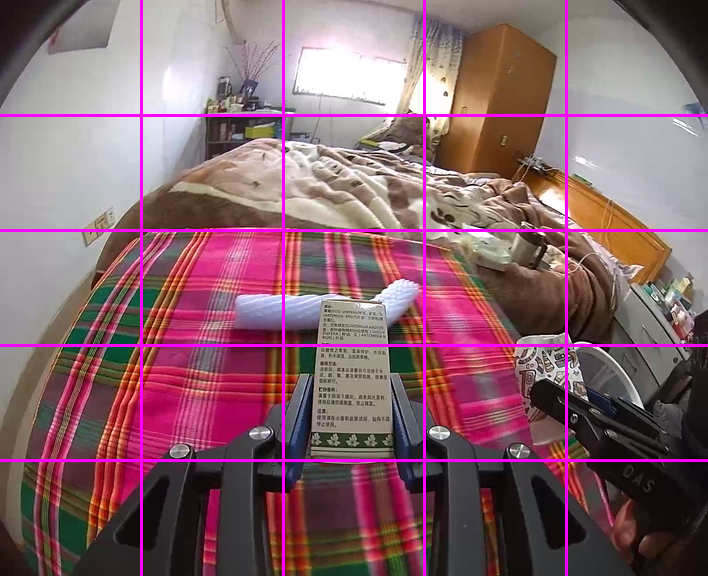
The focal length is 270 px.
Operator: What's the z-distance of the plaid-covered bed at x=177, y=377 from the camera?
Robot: 0.196m
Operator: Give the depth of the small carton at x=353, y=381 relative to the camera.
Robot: 0.100m
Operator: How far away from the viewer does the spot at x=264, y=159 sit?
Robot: 0.909m
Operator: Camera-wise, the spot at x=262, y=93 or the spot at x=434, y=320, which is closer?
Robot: The spot at x=434, y=320
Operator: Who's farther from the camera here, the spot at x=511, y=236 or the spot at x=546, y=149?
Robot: The spot at x=546, y=149
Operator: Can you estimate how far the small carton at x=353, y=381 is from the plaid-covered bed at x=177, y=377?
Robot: 0.181m
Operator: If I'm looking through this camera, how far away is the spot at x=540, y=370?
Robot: 0.147m
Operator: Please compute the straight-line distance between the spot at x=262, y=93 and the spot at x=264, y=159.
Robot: 1.778m
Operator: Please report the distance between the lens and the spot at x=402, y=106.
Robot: 1.935m
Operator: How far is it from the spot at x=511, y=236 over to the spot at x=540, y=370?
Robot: 0.840m
